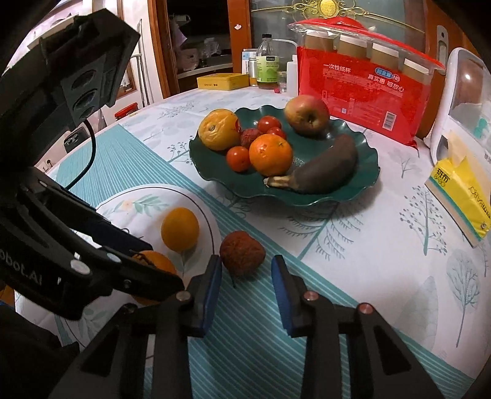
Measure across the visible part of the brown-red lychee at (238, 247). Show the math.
Real span ≈ 3.2 cm
Edges: (231, 232), (253, 274)
Span in the image = √((253 − 231)² + (274 − 232)²) = 47 px
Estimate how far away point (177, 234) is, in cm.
13.2
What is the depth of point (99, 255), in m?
0.057
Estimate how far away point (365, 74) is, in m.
0.224
